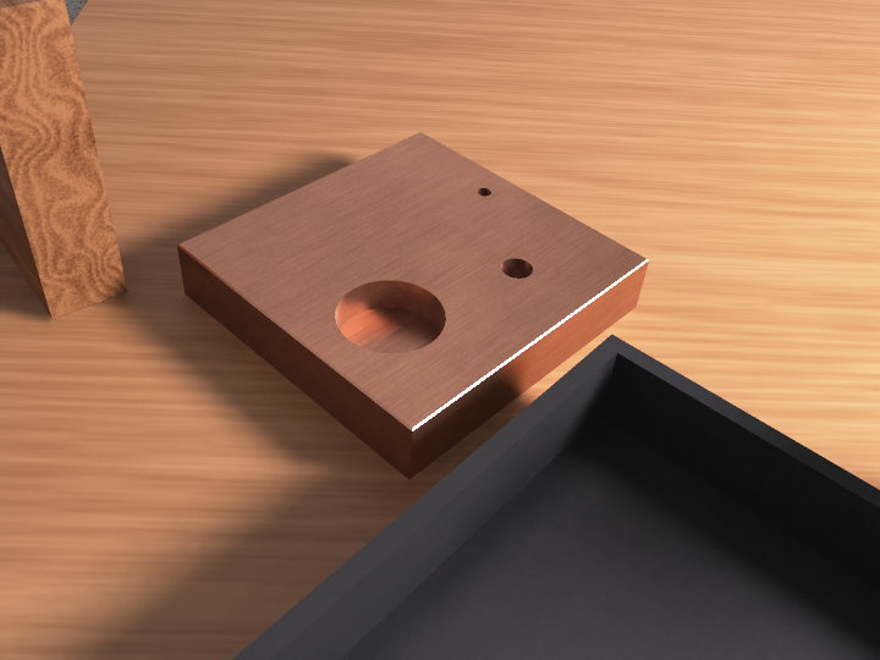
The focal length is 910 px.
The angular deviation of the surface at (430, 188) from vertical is 90 deg.
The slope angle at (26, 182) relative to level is 90 deg.
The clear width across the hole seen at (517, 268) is 1 cm.
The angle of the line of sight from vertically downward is 48 deg.
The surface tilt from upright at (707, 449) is 0 deg.
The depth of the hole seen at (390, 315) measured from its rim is 1 cm.
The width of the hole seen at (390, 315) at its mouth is 3 cm.
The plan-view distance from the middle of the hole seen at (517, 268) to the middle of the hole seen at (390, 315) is 4 cm.
